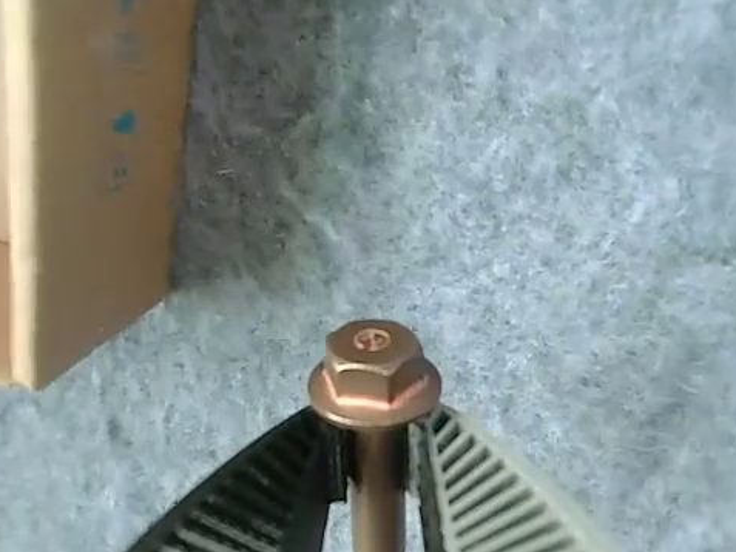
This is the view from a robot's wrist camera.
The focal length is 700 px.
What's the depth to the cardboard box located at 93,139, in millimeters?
127 millimeters

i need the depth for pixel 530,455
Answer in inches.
6.4 inches

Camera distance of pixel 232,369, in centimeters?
17.8 centimeters

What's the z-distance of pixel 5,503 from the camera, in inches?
8.6 inches

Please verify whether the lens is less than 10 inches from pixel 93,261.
yes

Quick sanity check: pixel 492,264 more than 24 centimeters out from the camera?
no

